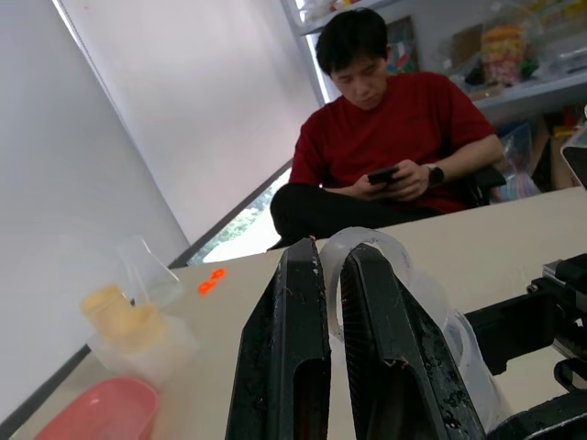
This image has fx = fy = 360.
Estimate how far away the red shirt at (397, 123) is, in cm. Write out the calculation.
Physical size ≈ 53.0 cm
Opposite edges: (295, 151), (472, 103)
Apparent size = √((472 − 295)² + (151 − 103)²) = 183 px
Distance from the camera = focal length × physical size / apparent size = 360 × 53.0 / 183 = 104.3 cm
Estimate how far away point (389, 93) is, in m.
1.035
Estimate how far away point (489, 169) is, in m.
0.988
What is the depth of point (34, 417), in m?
0.456
